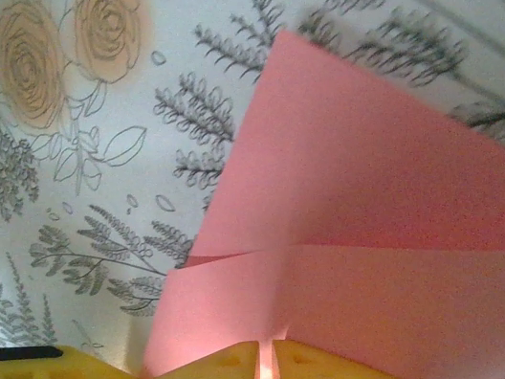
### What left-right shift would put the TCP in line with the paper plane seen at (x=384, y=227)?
right 2.1 cm

